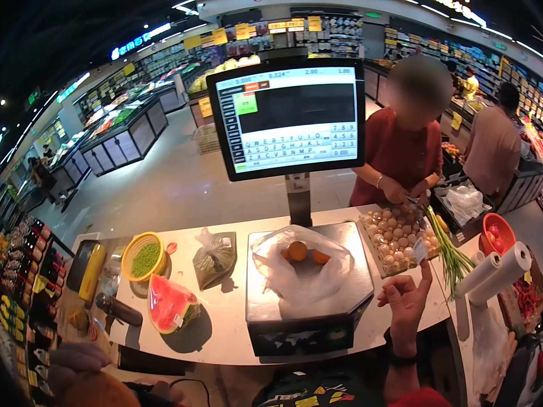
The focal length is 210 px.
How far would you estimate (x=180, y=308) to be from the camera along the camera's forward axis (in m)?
0.555

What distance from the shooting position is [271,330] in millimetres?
483

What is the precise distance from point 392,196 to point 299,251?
0.440m

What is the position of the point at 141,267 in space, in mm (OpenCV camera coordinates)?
(-591, 282, 778)

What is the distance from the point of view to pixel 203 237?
636mm

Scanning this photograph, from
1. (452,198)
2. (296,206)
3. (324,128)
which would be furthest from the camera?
(452,198)

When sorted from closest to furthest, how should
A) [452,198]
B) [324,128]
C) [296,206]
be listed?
[324,128] < [296,206] < [452,198]

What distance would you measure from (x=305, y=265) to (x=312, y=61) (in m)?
0.508

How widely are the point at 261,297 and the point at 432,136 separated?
907mm

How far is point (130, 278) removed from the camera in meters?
0.737

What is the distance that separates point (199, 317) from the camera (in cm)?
62.1

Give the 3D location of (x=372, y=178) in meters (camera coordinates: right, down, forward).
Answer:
(0.413, -0.103, 0.782)

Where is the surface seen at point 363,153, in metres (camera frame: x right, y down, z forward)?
(0.229, -0.128, 0.479)

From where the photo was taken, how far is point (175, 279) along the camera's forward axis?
0.761 m

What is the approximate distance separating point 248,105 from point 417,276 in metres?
0.795

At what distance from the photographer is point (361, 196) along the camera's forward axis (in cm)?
98.3

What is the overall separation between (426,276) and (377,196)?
702 mm

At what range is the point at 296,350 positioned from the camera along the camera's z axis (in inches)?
19.35

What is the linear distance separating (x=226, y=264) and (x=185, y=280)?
20.0cm

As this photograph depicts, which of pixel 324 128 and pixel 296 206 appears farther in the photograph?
pixel 296 206

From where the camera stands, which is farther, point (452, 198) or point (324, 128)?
point (452, 198)

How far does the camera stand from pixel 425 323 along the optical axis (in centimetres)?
47.6
